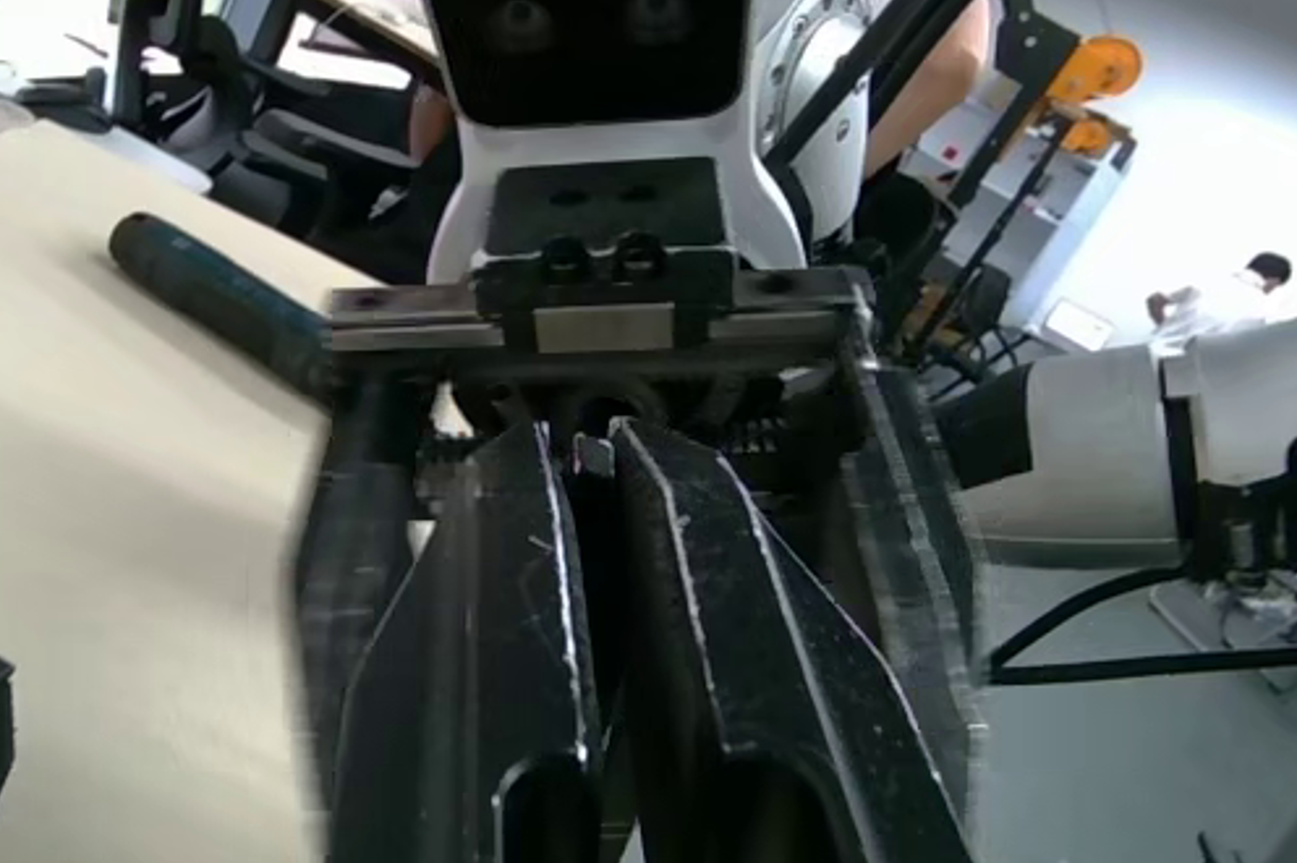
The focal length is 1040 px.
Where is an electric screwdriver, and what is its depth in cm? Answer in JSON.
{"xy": [218, 299], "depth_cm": 53.5}
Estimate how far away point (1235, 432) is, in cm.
27.8
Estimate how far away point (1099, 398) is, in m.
0.304
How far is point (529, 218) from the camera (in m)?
0.144
